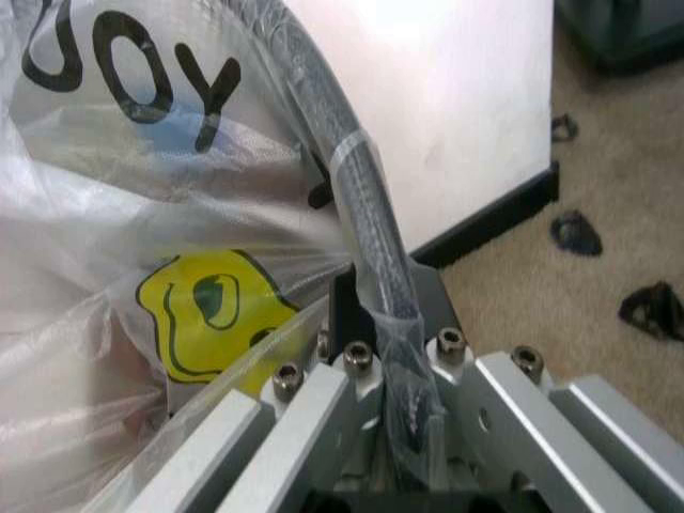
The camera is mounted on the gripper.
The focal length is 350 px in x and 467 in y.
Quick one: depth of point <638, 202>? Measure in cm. about 48.9 centimetres
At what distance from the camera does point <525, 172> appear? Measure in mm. about 512 millimetres
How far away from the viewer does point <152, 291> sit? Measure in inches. about 5.5 inches
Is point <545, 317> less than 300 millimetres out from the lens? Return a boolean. false
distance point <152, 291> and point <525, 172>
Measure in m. about 0.525 metres
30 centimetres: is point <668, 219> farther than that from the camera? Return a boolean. true
